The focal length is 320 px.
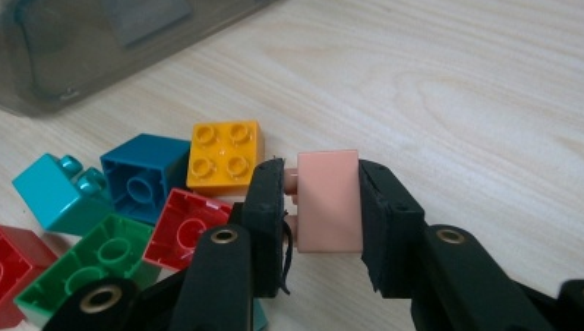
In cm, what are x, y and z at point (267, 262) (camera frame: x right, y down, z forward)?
(-0.6, 2.3, 7.6)

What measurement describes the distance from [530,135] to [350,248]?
0.400 feet

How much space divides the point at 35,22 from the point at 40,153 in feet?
0.345

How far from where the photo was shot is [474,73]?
0.167 metres

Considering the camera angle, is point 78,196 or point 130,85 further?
point 130,85

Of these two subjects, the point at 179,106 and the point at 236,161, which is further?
the point at 179,106

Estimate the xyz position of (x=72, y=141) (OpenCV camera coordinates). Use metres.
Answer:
(-0.126, -0.014, 0.180)

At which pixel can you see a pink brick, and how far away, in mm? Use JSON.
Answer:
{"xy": [330, 201], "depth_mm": 95}

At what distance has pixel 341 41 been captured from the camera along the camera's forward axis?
18.4 cm

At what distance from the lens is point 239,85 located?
18.0cm

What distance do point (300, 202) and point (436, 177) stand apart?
0.085m

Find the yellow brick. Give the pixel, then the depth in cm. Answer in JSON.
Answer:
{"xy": [224, 157], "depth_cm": 14.4}

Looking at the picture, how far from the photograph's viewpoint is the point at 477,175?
148 mm

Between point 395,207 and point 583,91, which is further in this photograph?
point 583,91

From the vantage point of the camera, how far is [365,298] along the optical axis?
0.442 feet

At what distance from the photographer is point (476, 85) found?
6.48 inches

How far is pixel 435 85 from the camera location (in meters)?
0.167

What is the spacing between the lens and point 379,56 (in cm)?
17.7
